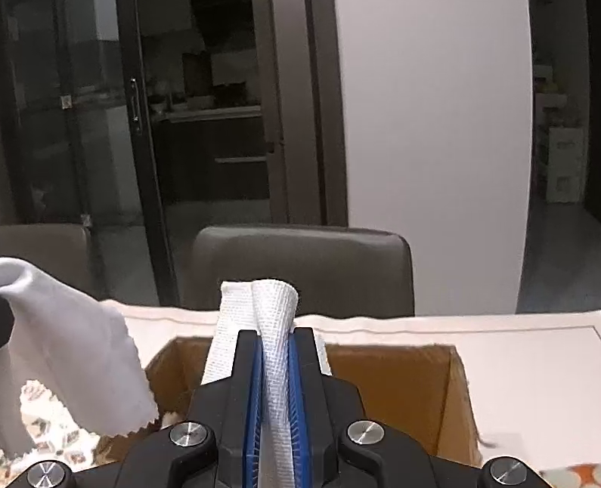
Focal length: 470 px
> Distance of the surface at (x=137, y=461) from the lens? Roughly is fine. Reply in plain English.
It's roughly 7 cm from the lens.
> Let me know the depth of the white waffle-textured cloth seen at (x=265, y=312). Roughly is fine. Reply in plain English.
I'd estimate 13 cm.
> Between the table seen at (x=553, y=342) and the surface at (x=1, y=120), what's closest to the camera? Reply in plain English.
The closer one is the table seen at (x=553, y=342).
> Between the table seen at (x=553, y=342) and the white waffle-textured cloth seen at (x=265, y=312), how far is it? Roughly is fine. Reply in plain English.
I get 56 cm.
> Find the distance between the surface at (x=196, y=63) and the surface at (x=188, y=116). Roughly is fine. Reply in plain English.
The distance is about 54 cm.
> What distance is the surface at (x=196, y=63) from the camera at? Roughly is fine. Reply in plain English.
About 354 cm from the camera.
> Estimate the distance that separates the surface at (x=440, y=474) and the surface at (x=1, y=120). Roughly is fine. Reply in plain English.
Around 217 cm, point to point.
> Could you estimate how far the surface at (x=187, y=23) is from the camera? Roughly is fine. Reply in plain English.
329 cm from the camera.
